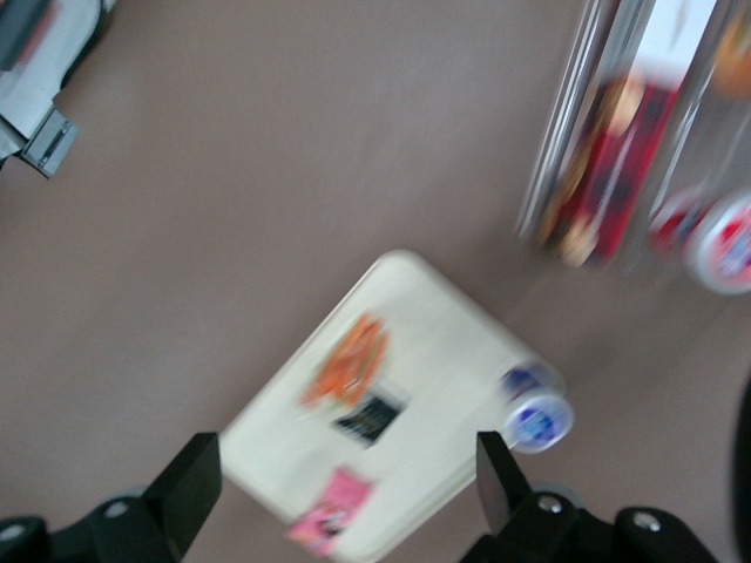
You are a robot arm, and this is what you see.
gripper approach distance the tray located at (x=445, y=340) (cm): 35.6
the carrot sticks located at (x=349, y=358) offset from gripper (L/R) (cm; positive means right): -3.0
the carrot sticks located at (x=349, y=358) forward offset from the fingertips along the gripper's pointing direction (cm): 37.0
